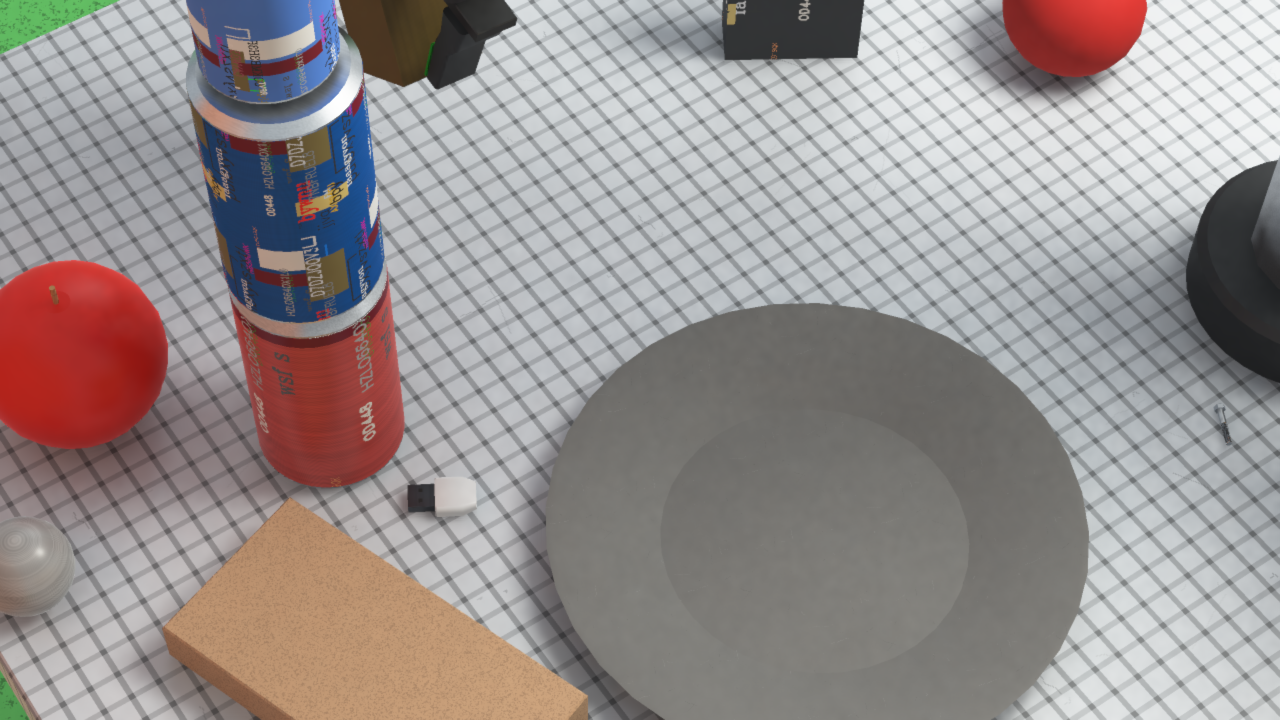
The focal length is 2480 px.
Input: How far away from the viewer does the ball at pixel (33, 566) sit in millimetres? Leave out the unit.
Output: 1039
Input: How far from the camera would you say the can at pixel (293, 193) is in millimetres? Leave out the unit.
Output: 938
Input: Could you estimate how far the bolt at pixel (1223, 422) is from the camera in millimetres? Leave out the unit.
Output: 1131
